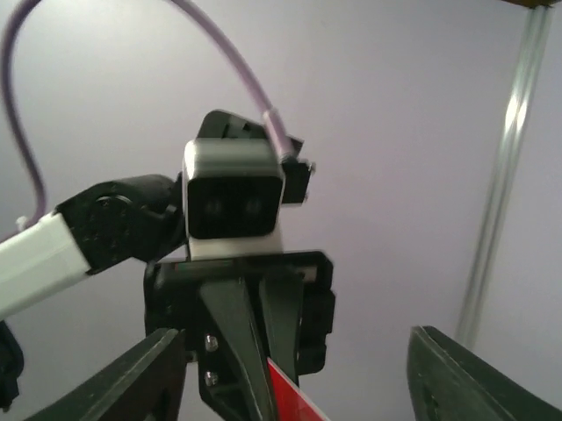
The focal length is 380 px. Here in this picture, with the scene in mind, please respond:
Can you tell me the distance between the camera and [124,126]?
61.8 centimetres

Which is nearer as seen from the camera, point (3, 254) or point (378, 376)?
point (3, 254)

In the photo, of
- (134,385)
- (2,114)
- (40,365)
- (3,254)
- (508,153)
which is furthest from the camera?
(508,153)

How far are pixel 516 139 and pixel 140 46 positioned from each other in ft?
2.318

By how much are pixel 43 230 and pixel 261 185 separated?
20.4 centimetres

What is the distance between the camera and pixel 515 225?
0.728 meters

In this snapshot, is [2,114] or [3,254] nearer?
[3,254]

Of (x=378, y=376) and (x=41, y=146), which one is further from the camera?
(x=378, y=376)

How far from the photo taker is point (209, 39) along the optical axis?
61.1 cm

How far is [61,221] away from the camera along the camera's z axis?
0.912 ft

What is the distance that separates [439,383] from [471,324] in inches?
33.23

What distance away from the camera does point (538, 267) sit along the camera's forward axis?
66.7cm

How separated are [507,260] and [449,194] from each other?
178 millimetres

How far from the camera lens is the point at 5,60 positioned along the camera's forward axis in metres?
0.569

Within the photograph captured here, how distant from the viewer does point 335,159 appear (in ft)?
2.244

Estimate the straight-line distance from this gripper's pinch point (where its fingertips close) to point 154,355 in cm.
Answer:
3.5

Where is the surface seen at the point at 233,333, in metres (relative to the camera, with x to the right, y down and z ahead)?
(-0.020, 0.051, 0.156)

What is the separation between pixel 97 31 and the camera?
58.3 cm

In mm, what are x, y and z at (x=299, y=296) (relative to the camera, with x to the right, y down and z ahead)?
(9, 39, 171)

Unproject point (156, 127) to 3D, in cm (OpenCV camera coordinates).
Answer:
(-20.4, -13.7, 62.7)

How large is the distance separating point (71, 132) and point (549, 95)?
0.838m

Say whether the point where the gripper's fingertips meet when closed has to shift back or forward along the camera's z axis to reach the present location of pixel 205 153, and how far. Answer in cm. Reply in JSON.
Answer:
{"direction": "forward", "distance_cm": 7.0}

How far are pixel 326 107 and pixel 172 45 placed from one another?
271 millimetres

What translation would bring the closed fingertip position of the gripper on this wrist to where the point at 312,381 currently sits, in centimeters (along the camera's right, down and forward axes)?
(6.0, 32.0, 68.2)

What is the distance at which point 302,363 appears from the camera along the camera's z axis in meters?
0.212

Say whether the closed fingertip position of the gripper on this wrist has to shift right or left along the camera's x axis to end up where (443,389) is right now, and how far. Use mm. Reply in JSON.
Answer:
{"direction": "right", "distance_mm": 29}

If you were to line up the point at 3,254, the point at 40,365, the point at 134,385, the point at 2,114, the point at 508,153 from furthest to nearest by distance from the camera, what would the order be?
the point at 508,153
the point at 40,365
the point at 2,114
the point at 3,254
the point at 134,385
